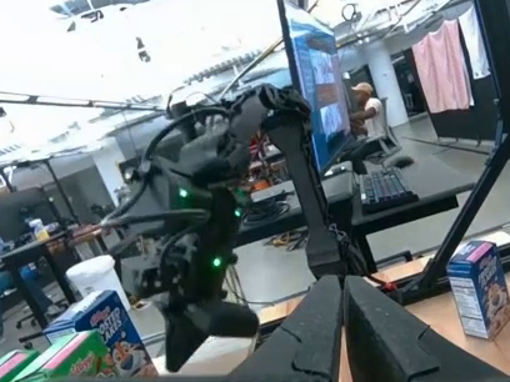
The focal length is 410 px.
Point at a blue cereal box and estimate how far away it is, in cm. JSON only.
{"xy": [474, 269], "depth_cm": 54.4}
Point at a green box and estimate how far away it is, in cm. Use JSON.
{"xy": [78, 356], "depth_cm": 32.8}
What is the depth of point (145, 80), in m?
4.95
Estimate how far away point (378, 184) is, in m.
1.35
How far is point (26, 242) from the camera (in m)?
4.05
